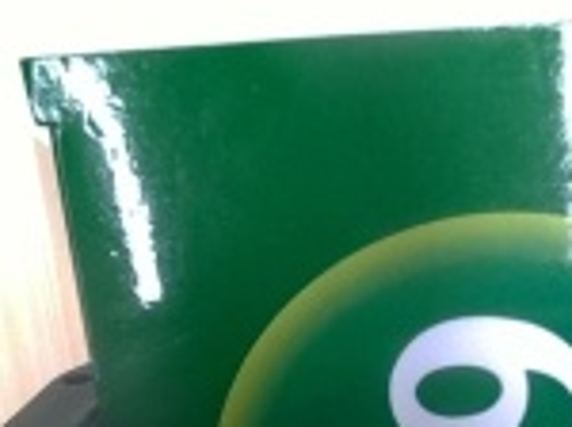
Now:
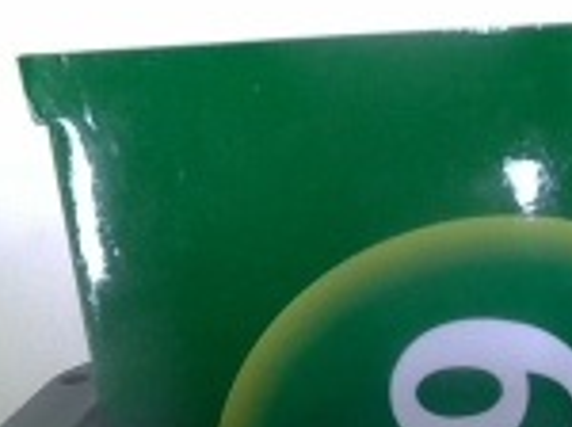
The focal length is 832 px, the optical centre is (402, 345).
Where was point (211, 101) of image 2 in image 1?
moved
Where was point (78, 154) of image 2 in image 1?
moved
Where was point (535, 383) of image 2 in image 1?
moved
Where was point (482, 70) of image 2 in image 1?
moved
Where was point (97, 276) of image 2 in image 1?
moved
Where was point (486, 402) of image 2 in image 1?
moved
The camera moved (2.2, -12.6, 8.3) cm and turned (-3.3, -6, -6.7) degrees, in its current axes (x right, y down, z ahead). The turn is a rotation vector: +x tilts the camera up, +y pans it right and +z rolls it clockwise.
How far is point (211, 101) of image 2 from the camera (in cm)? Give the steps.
Match in image 1: it moved, so can't triangulate
Depth: about 6.8 cm
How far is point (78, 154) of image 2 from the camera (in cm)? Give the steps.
Match in image 1: it moved, so can't triangulate
Depth: about 7.0 cm
